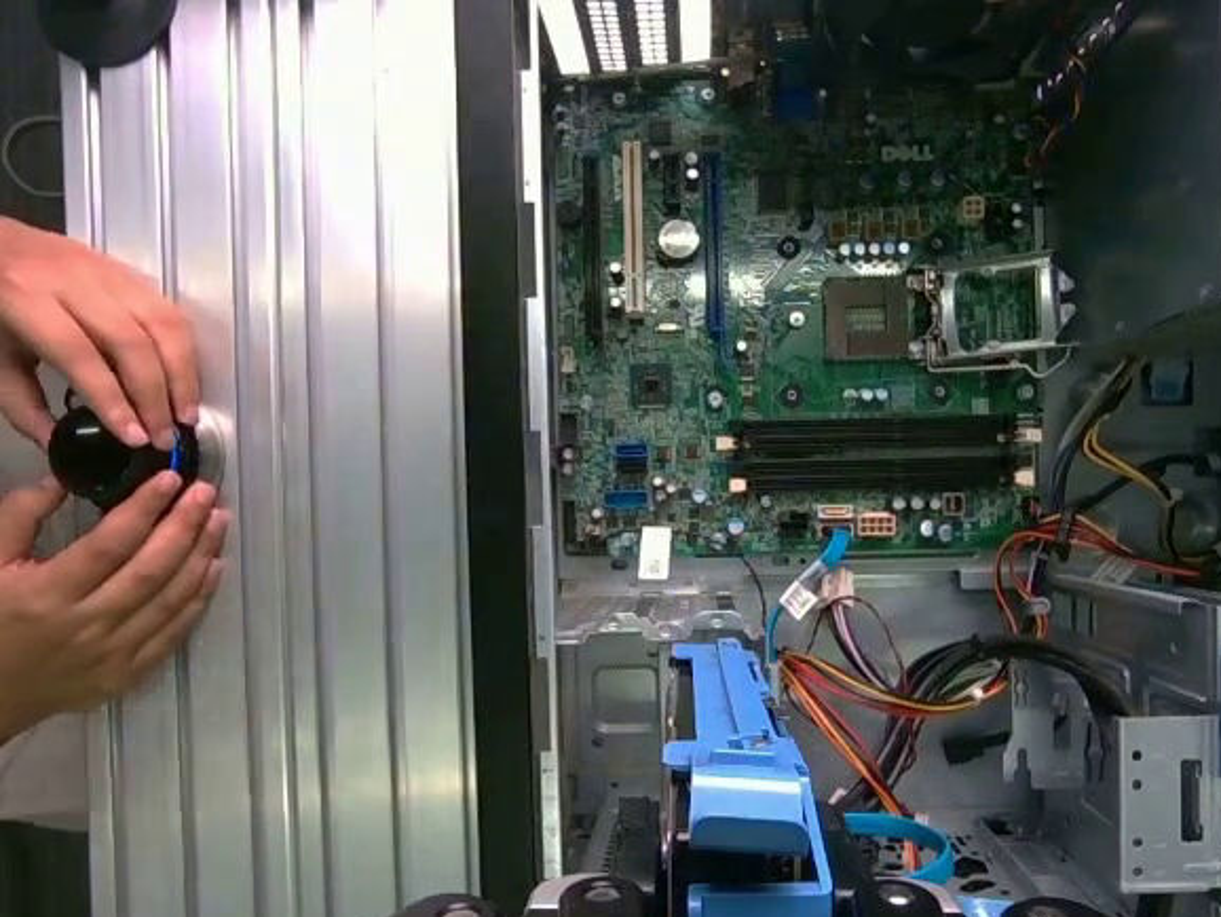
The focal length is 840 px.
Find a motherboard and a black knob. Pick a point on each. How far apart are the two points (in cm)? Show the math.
Motherboard: at (810, 286), depth ≈ 42.3 cm
Black knob: at (96, 465), depth ≈ 40.7 cm
Gap in the image plane ≈ 36.5 cm
Depth gap = 42.3 − 40.7 = 1.6 cm
Distance = √(gap in the image plane² + depth gap²) = √(36.5² + 1.6²) = 36.5 cm
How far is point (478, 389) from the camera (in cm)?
27.3
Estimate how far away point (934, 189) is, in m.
0.418
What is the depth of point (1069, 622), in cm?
39.2
